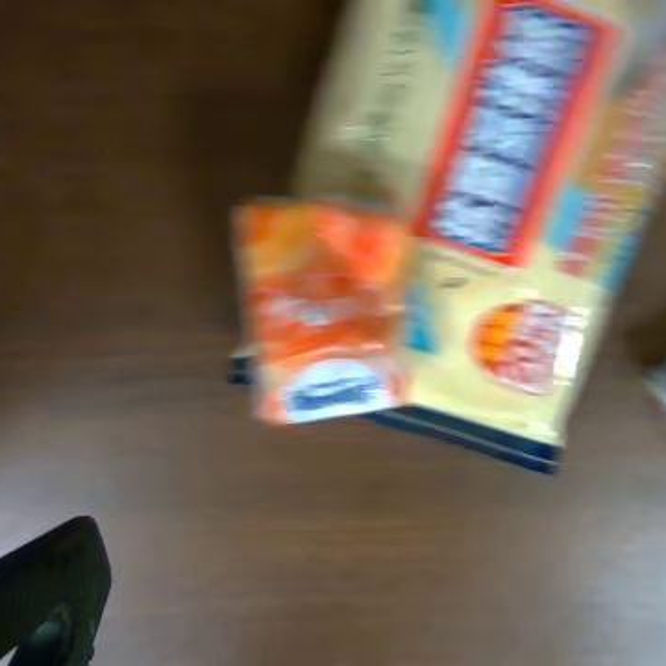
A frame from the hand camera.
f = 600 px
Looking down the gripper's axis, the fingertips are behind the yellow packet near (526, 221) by 13.7 cm.
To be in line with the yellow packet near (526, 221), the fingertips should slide 4.2 cm right.
